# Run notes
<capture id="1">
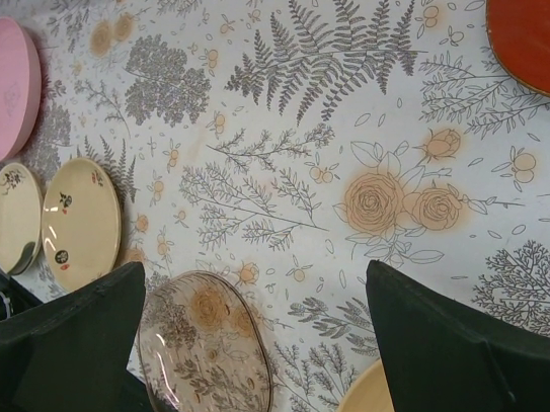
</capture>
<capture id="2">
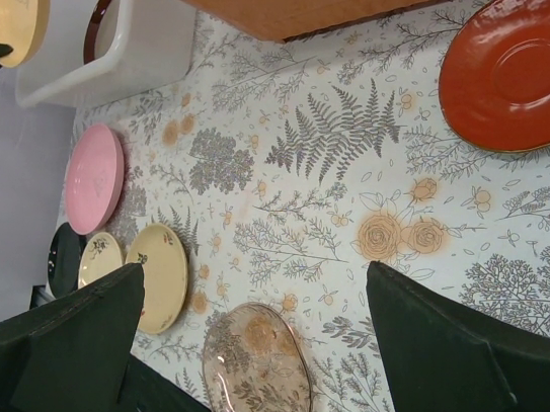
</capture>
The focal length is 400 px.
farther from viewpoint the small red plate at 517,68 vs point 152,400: point 152,400
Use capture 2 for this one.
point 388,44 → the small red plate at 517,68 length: 11.9 cm
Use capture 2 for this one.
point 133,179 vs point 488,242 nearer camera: point 488,242
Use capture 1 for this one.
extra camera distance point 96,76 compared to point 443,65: 19.8 cm
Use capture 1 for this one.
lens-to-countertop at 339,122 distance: 28.5 cm
